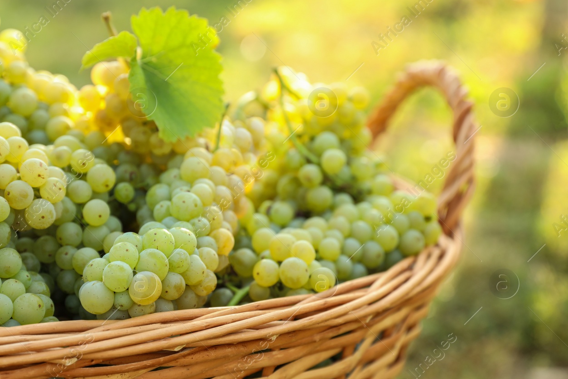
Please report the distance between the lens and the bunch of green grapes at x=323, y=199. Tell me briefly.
I'd say 48 centimeters.

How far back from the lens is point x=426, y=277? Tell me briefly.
It's about 43 centimeters away.

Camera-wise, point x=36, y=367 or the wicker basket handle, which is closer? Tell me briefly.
Pretty sure it's point x=36, y=367.

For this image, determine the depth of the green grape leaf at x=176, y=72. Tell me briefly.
Its depth is about 44 centimeters.

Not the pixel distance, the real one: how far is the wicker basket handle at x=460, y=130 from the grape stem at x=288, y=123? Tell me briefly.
My estimate is 10 centimeters.

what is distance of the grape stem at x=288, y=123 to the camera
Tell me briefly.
49 centimeters, roughly.

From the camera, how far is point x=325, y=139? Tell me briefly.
The camera is 49 centimeters from point x=325, y=139.

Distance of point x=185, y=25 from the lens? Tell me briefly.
It's roughly 43 centimeters from the lens.

